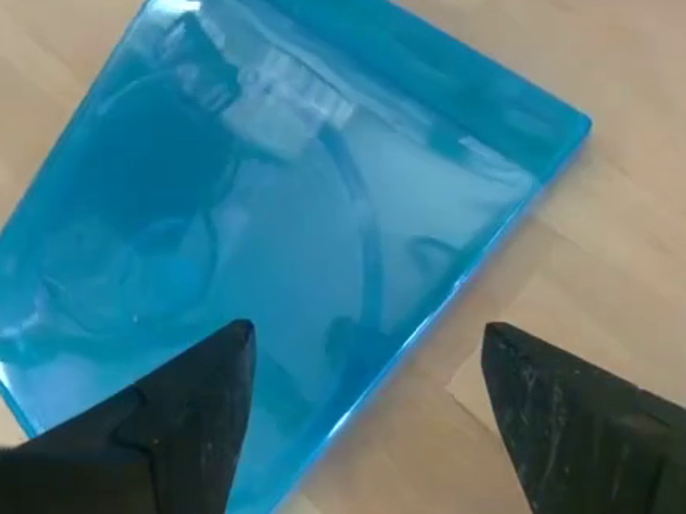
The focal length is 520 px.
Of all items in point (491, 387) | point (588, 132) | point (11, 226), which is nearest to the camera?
point (491, 387)

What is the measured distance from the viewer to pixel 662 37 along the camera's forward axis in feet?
0.399

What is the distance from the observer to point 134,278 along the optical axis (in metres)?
0.171

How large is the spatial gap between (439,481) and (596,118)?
0.097 m

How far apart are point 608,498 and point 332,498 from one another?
88 millimetres

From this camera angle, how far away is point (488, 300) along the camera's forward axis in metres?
0.130

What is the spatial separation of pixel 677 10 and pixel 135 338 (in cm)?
17.5

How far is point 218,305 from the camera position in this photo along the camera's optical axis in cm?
15.6

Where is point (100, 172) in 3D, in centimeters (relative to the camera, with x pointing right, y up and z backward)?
(-8.7, 3.0, -18.2)

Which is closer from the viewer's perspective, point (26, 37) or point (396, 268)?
point (396, 268)

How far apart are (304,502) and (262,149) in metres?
0.103

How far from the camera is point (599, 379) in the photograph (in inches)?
3.06

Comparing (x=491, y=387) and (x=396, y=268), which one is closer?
(x=491, y=387)

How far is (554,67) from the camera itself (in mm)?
130

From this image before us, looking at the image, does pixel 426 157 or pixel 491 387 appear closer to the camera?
pixel 491 387

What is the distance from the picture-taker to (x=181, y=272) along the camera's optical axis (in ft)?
0.537

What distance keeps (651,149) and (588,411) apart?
77 millimetres

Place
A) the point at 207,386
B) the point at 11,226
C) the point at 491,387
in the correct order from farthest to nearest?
the point at 11,226, the point at 491,387, the point at 207,386

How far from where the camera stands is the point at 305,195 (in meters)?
0.149

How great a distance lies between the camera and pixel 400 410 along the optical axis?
13.5 centimetres

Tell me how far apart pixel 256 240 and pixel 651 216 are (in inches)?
4.04

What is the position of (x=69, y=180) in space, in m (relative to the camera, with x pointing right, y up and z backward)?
(-0.101, 0.028, -0.187)

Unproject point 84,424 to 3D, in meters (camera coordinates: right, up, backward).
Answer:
(-0.033, -0.021, -0.064)
